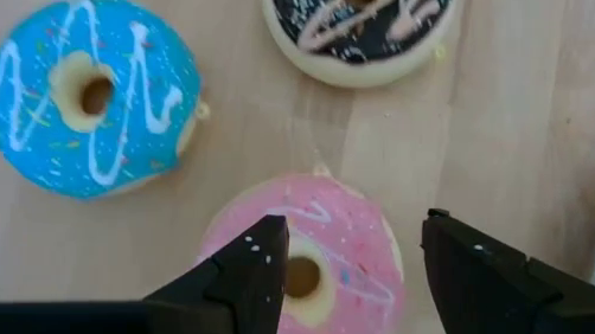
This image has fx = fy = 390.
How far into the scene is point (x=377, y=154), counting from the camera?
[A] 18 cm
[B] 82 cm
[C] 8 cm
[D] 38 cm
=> A
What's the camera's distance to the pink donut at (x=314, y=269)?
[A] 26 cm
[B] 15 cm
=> B
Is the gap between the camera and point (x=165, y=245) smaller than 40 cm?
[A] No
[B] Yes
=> B
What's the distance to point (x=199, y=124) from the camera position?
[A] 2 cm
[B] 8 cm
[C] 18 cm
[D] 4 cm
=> C
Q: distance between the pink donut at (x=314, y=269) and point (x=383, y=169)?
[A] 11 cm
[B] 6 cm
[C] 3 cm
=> B
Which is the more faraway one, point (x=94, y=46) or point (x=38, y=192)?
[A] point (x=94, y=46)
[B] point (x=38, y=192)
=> B
